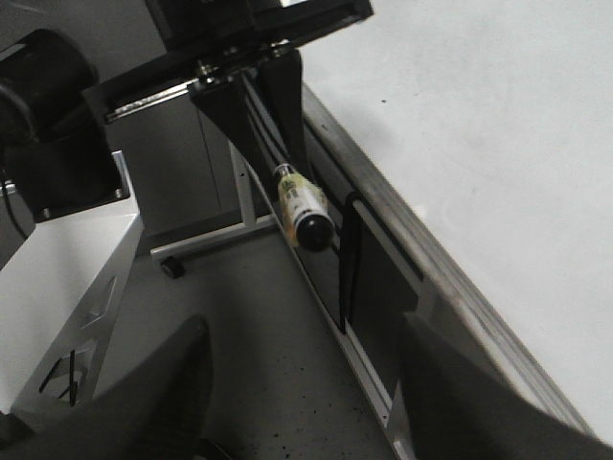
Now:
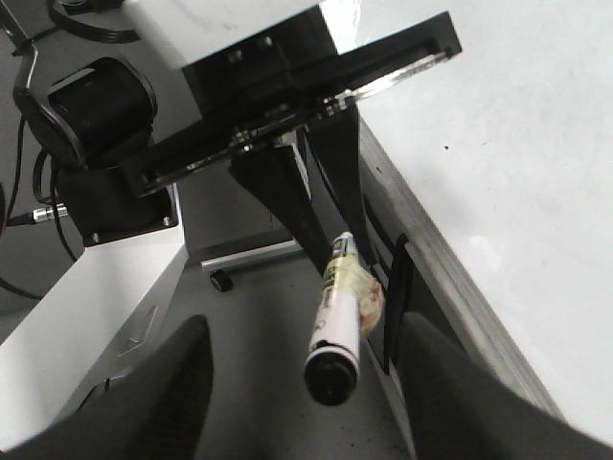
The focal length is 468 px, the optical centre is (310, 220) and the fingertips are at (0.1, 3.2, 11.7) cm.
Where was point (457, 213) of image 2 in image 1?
[398, 158]
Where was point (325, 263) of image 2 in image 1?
[276, 184]
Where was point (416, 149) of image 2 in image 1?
[357, 105]
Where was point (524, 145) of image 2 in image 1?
[450, 91]
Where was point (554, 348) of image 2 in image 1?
[486, 260]
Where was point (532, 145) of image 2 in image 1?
[456, 91]
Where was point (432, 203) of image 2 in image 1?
[375, 152]
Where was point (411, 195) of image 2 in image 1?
[356, 147]
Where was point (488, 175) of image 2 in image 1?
[421, 122]
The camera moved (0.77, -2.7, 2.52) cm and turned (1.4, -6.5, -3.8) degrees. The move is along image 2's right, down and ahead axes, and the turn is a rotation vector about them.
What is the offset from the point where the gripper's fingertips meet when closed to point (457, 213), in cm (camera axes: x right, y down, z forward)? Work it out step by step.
In image 1: (398, 158)
Lens distortion: small
Corrected for the turn = (398, 158) rotated by (-1.4, 6.5, 3.8) degrees = (458, 176)
Shift in y = 176 − 213 = -37 px
Pixels from centre = 176 − 220 = -44 px
Depth = (focal length × move down − pixels from centre × move ahead) ÷ shift = (468 × (-2.7) − (-44) × 2.52) ÷ (-37) = (-1263.6 − (-110.88)) ÷ (-37) = -1152.72 ÷ (-37) = 31.2 cm
Right of the camera = (x − centre x) × depth ÷ focal length = (457 − 310) × 31.2 ÷ 468 = 9.8 cm
Down from the camera = (y − centre y) × depth ÷ focal length = (213 − 220) × 31.2 ÷ 468 = -0.5 cm
From the fingertips = (right, down, depth) − fingertips = (9.8, -0.5, 31.2) − (0.1, 3.2, 11.7) = (9.7, -3.7, 19.5) cm
Is that point where the fingertips would close? no
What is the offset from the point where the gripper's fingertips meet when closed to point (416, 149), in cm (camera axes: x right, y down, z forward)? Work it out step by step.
In image 1: (357, 105)
Lens distortion: small
Corrected for the turn = (357, 105) rotated by (-1.4, 6.5, 3.8) degrees = (418, 120)
Shift in y = 120 − 149 = -29 px
Pixels from centre = 120 − 220 = -100 px
Depth = (focal length × move down − pixels from centre × move ahead) ÷ shift = (468 × (-2.7) − (-100) × 2.52) ÷ (-29) = (-1263.6 − (-252)) ÷ (-29) = -1011.6 ÷ (-29) = 34.9 cm
Right of the camera = (x − centre x) × depth ÷ focal length = (416 − 310) × 34.9 ÷ 468 = 7.9 cm
Down from the camera = (y − centre y) × depth ÷ focal length = (149 − 220) × 34.9 ÷ 468 = -5.3 cm
From the fingertips = (right, down, depth) − fingertips = (7.9, -5.3, 34.9) − (0.1, 3.2, 11.7) = (7.8, -8.5, 23.2) cm
Is that point where the fingertips would close? no
